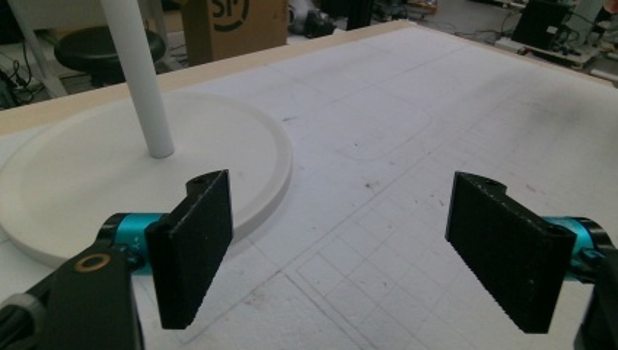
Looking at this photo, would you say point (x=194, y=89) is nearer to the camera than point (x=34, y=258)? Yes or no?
No

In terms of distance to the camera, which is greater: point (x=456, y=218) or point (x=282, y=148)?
point (x=282, y=148)

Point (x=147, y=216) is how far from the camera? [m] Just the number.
0.082

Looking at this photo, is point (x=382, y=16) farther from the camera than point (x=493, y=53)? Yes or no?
Yes

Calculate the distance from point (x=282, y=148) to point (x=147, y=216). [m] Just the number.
0.195

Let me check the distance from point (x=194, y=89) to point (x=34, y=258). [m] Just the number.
0.232

